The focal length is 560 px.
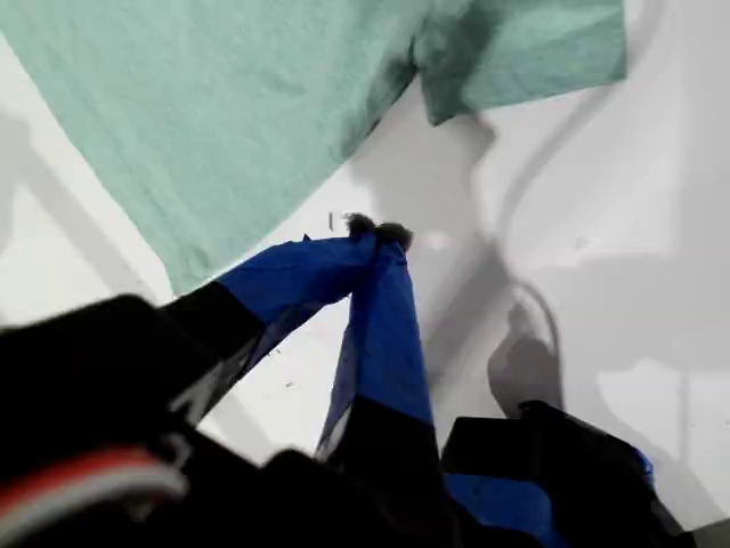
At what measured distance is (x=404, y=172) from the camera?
0.857 ft

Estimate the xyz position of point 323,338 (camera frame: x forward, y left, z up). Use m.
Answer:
(0.329, 0.023, -0.038)

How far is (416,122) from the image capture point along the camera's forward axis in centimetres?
24.8

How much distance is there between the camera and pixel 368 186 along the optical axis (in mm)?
270

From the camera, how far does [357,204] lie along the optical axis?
277 mm

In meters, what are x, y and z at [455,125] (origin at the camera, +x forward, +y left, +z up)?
(0.242, -0.041, 0.064)

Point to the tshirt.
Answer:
(228, 103)

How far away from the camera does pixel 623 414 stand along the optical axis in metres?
0.27

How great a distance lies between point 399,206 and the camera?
0.27 m

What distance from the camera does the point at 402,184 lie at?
0.865 ft

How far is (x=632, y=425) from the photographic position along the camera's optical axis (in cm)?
26.7
